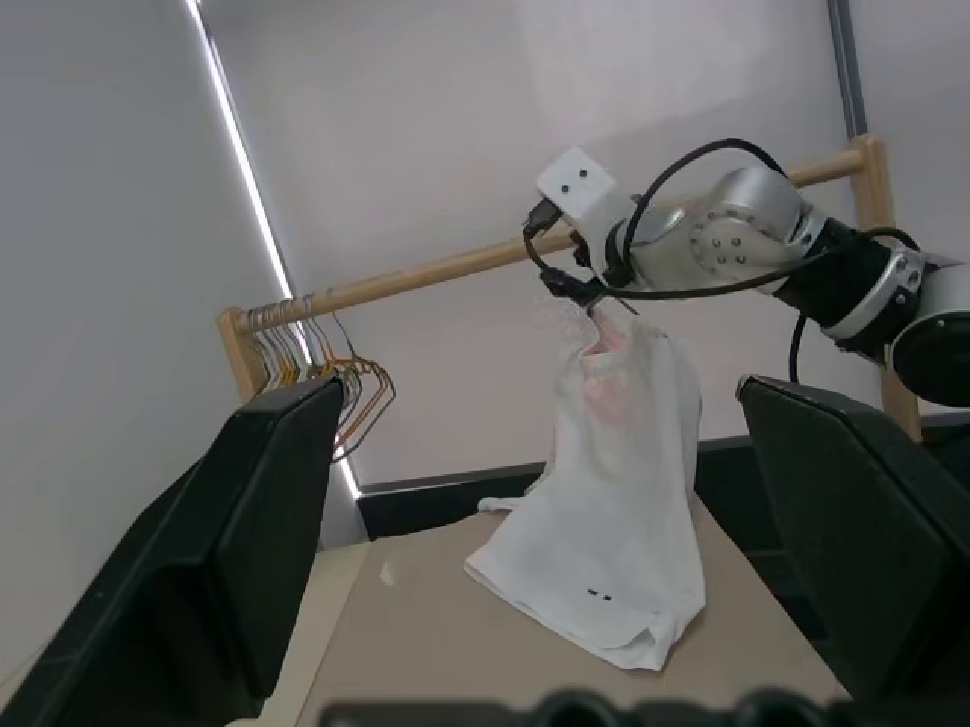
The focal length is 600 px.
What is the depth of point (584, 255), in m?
0.47
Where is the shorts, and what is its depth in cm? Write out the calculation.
Location: (614, 486)
Opposite edges: (552, 629), (691, 367)
Size in the image = √((691 - 552)² + (629 - 367)²) = 297 px
Physical size ≈ 26.9 cm
Distance from the camera = focal length · physical size / size in the image = 600 · 26.9 / 297 = 54.3 cm
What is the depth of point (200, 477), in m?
0.07
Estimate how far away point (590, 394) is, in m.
0.62
